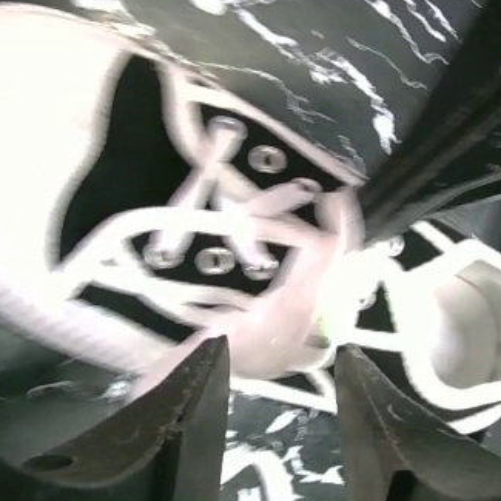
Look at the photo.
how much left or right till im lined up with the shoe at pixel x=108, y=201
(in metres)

0.052m to the left

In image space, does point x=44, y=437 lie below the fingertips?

yes

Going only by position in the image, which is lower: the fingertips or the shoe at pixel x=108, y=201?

the fingertips

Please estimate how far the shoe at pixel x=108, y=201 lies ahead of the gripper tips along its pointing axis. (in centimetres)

~4.7cm

